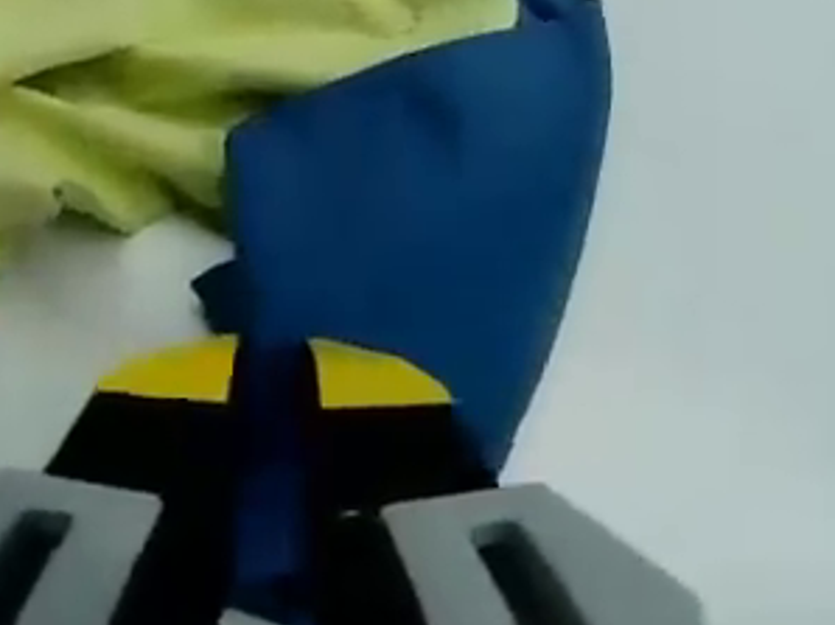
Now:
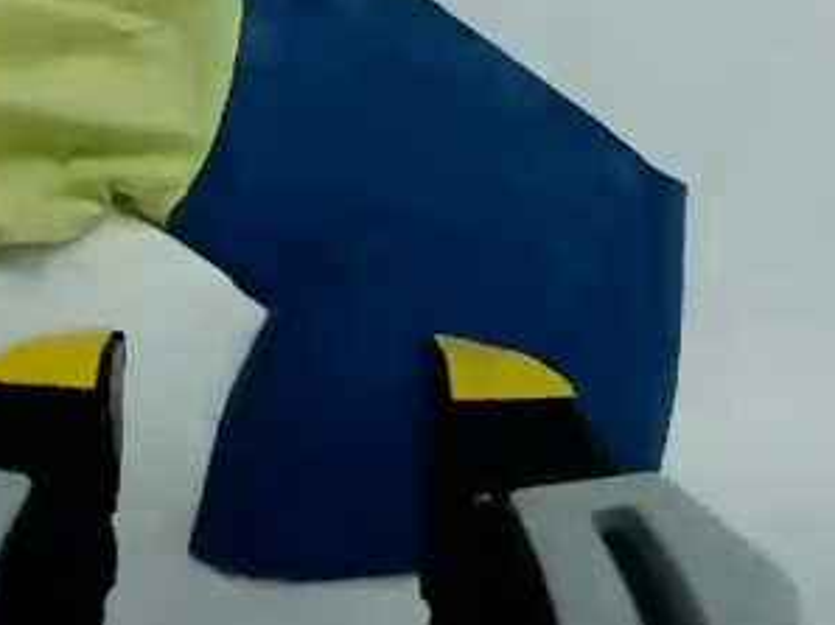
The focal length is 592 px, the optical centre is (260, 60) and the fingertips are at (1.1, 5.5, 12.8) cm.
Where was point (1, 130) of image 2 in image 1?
[212, 95]
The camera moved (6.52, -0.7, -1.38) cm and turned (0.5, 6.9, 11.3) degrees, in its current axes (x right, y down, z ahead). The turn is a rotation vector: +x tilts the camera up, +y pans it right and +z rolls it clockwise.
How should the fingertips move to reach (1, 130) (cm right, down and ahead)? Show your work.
Same point in image 1: (212, 95)
Lens distortion: too large to triangulate
Depth by eye: about 20.1 cm
Right of the camera: about -9.5 cm
Down from the camera: about 2.6 cm
From the fingertips = (right, down, depth) - fingertips = (-9.5, 2.6, 20.1) - (1.1, 5.5, 12.8) = (-10.6, -2.9, 7.3) cm
Between the fingers? no
